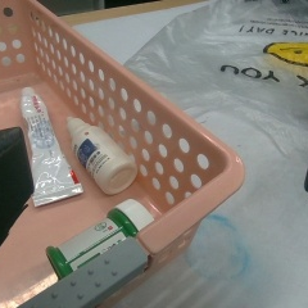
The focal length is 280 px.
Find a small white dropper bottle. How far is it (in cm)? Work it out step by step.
Pixel: (99, 157)
Opposite edges: (84, 166), (112, 138)
Span in the image = sqrt((112 - 84)^2 + (166 - 138)^2) = 40 px
Actual span: about 2.9 cm
Distance from the camera = focal length * actual span / span in the image = 280 * 2.9 / 40 = 20.3 cm
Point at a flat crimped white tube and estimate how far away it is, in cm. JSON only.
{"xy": [44, 148], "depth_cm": 21.8}
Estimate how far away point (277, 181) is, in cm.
23.8
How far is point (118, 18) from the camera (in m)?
0.47
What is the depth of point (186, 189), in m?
0.17
